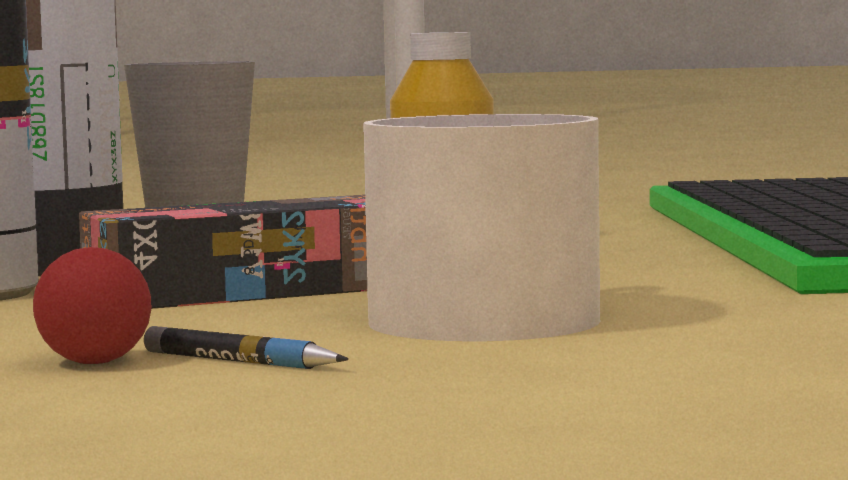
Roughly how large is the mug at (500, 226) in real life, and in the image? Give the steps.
Physical size ≈ 8.6 cm
Edges: (366, 228), (598, 226)
Apparent size = √((598 − 366)² + (228 − 226)²) = 232 px
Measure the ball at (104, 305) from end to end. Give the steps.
Physical size ≈ 3.9 cm
Edges: (33, 305), (150, 305)
Apparent size = 150 − 33 = 117 px
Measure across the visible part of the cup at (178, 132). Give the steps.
Physical size ≈ 5.9 cm
Edges: (135, 135), (249, 129)
Apparent size = √((249 − 135)² + (135 − 129)²) = 114 px
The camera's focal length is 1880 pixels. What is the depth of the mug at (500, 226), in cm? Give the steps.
Distance from the camera = focal length × physical size ÷ apparent size = 1880 × 8.6 ÷ 232 = 69.7 cm
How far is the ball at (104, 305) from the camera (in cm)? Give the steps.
Distance from the camera = focal length × physical size ÷ apparent size = 1880 × 3.9 ÷ 117 = 62.7 cm
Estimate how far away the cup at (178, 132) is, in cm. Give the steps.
Distance from the camera = focal length × physical size ÷ apparent size = 1880 × 5.9 ÷ 114 = 97.3 cm
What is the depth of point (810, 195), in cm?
100.8
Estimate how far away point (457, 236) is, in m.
0.669
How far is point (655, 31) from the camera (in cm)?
400.2
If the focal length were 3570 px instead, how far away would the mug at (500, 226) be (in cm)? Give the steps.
Distance from the camera = focal length × physical size ÷ apparent size = 3570 × 8.6 ÷ 232 = 132.3 cm
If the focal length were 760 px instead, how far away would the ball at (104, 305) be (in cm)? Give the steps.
Distance from the camera = focal length × physical size ÷ apparent size = 760 × 3.9 ÷ 117 = 25.3 cm
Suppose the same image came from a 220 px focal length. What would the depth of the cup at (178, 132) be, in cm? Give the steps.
Distance from the camera = focal length × physical size ÷ apparent size = 220 × 5.9 ÷ 114 = 11.4 cm
